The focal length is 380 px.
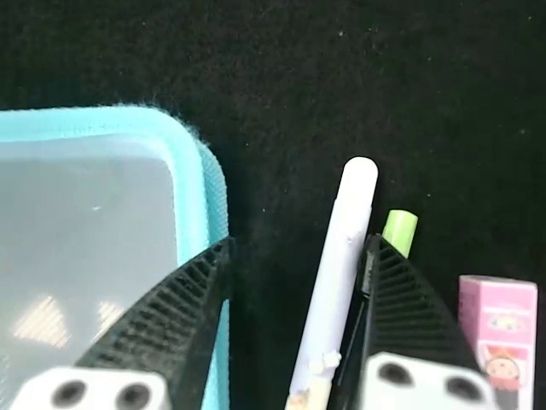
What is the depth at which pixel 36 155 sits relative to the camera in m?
0.160

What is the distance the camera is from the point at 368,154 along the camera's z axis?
145 millimetres

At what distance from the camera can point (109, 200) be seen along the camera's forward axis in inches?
6.13

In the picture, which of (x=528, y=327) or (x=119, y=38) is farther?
(x=119, y=38)

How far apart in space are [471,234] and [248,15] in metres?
0.119

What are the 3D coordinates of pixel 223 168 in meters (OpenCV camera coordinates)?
(-0.022, -0.014, 0.151)

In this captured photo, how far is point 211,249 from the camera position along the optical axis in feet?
0.418

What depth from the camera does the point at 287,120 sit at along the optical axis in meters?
0.149

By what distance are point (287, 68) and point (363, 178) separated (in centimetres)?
5.2

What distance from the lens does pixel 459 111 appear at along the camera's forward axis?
14.2cm

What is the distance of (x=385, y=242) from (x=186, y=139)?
0.081m

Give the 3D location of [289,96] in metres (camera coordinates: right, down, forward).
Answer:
(0.004, -0.042, 0.150)

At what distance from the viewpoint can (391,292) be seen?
0.347 ft

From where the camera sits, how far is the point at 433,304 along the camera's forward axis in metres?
0.100

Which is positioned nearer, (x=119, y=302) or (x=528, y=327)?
(x=528, y=327)

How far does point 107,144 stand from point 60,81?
0.035 metres

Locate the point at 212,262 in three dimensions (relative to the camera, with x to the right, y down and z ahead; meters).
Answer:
(-0.022, 0.018, 0.124)

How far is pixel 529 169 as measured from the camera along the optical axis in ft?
0.453

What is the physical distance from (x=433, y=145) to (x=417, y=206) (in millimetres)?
23

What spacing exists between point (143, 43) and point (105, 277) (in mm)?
96
